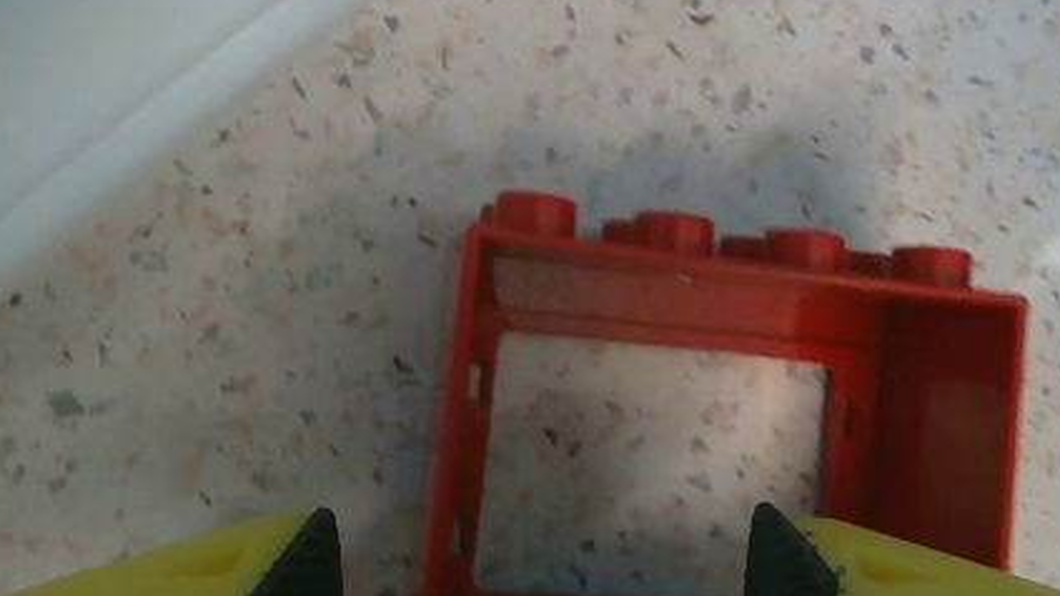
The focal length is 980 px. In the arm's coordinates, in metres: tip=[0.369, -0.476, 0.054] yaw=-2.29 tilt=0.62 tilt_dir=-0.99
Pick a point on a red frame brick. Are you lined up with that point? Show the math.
Red frame brick: at (735, 457)
Where the gripper would land if lowered straight down: (497, 497)
Gap right in the image ≈ 0.033 m
Gap up in the image ≈ 0.005 m
Image right, in the arm's axes = (cos(yaw), sin(yaw)) = (cos(-2.29), sin(-2.29)) = (-0.659, -0.752)
Image up, in the arm's axes = (-sin(yaw), cos(yaw)) = (0.752, -0.659)
Move = gap right × image right + gap up × image up = 0.033 × (-0.659, -0.752) + 0.005 × (0.752, -0.659) = (-0.018, -0.028) m
New position = tip + move = (0.369, -0.476) + (-0.018, -0.028) = (0.351, -0.504) m
Length of the move = √((-0.018)² + (-0.028)²) = 0.033 m
Lined up (within 0.02 m)? 0.033 ≥ 0.02, so no
